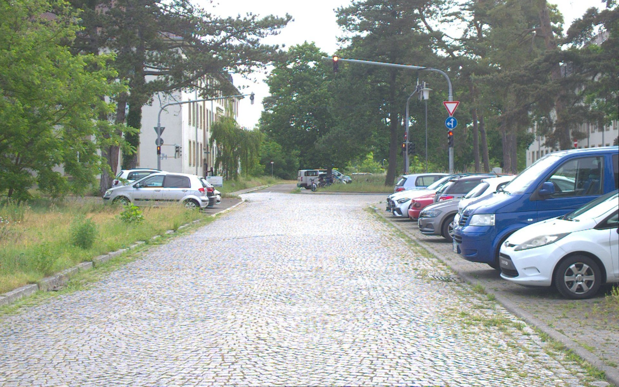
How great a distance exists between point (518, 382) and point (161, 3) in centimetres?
5700

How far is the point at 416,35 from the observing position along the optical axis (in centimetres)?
7755

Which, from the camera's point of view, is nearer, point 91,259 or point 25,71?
point 91,259

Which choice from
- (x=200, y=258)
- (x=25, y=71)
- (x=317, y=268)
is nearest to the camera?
(x=317, y=268)

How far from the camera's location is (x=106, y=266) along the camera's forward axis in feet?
61.7

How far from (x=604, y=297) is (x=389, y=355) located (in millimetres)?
5620

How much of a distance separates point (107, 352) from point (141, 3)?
47703 mm

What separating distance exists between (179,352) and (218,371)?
988 mm

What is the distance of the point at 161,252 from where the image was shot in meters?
22.3

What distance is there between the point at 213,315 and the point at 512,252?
4.60 m

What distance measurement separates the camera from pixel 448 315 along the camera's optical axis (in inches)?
490

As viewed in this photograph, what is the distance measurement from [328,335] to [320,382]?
2369 mm

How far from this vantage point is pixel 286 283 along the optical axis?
15.4 meters

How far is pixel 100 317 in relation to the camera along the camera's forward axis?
478 inches

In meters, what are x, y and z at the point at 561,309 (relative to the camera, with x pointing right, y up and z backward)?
(3.04, -1.42, -13.22)

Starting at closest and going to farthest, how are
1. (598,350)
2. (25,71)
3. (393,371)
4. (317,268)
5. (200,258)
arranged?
1. (393,371)
2. (598,350)
3. (317,268)
4. (200,258)
5. (25,71)

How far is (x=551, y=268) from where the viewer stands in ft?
45.5

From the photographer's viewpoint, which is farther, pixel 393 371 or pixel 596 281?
pixel 596 281

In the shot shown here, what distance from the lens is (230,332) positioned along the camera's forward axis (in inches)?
418

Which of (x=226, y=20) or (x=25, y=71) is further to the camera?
(x=226, y=20)

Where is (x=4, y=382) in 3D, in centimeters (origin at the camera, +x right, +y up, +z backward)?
(-226, -143, -823)

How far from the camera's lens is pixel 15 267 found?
1572cm

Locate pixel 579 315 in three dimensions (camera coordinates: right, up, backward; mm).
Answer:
(3104, -1423, -12608)
